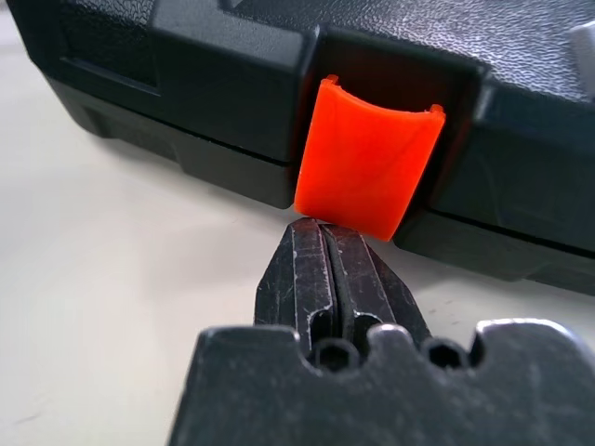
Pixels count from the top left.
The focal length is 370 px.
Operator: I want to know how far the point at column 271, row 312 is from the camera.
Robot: Maybe 63 mm.
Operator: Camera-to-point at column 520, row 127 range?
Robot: Its depth is about 73 mm.
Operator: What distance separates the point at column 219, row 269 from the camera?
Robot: It's about 123 mm away.
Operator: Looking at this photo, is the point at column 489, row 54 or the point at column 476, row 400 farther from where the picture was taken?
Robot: The point at column 489, row 54 is the more distant one.
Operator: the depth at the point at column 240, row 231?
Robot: 129 mm or so.
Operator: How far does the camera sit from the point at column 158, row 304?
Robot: Approximately 118 mm.
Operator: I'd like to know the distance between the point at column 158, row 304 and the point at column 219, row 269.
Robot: roughly 22 mm
